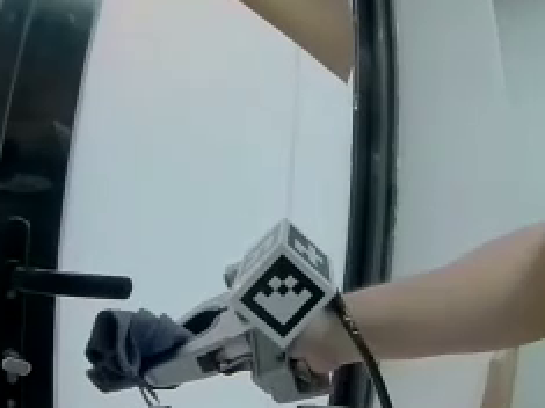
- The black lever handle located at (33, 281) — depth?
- 29.8cm
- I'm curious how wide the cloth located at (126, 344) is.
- 8.1cm
